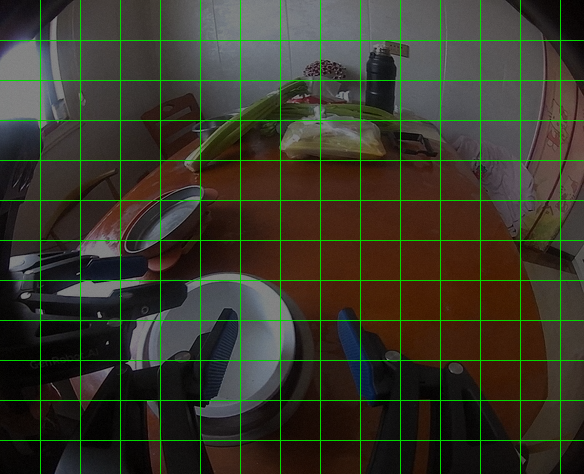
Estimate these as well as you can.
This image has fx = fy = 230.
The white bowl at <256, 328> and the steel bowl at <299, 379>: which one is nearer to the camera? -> The steel bowl.
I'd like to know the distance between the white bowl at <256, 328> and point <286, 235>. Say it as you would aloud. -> Fourteen centimetres.
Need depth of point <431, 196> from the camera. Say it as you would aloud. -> Thirty-three centimetres.
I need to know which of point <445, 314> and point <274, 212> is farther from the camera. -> Point <274, 212>.
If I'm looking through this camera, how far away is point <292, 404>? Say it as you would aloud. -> Twelve centimetres.
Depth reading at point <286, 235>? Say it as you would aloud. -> Twenty-nine centimetres.
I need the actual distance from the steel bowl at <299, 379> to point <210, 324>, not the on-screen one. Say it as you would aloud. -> Nine centimetres.
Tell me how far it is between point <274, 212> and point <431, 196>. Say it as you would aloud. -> Twenty-eight centimetres.
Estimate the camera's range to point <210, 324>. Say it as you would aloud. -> Eighteen centimetres.
